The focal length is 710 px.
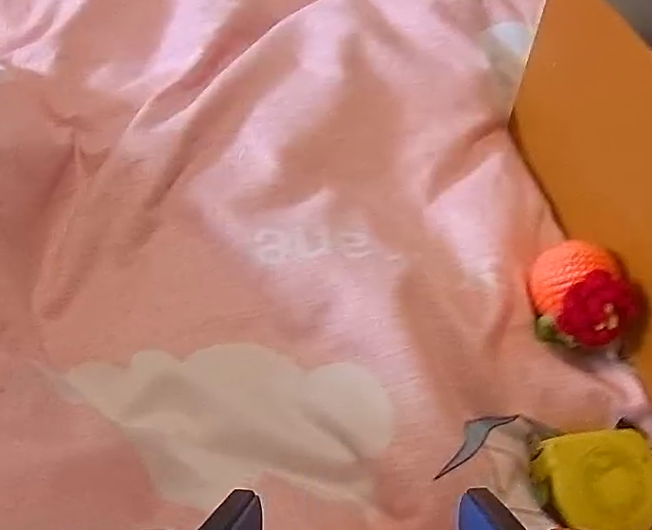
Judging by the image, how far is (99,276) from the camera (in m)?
0.297

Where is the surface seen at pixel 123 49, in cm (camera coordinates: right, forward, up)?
(-11.8, 38.8, 12.7)

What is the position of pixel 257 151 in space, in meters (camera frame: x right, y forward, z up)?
(-0.031, 0.322, 0.052)

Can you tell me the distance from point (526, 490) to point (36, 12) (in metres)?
0.394

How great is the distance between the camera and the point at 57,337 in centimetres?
28.0

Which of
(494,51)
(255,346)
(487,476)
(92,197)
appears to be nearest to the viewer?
(487,476)

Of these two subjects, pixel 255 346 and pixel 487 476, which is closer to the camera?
pixel 487 476

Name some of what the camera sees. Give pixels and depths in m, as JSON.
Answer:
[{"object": "orange-and-red crocheted toy", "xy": [585, 296], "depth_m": 0.275}, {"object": "pink duvet", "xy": [73, 160], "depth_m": 0.330}, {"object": "yellow round toy", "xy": [595, 483], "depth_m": 0.257}]

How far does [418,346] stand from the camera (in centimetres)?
26.4

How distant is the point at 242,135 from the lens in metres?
0.330

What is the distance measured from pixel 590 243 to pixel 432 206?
0.078 metres

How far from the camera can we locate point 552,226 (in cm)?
33.8

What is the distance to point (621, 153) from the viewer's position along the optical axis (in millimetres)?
283

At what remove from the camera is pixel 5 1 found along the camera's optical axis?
42.5cm

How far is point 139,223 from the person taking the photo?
307 mm

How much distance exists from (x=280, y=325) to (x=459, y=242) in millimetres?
95

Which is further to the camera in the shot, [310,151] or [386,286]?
[310,151]

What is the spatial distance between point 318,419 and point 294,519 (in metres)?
0.058
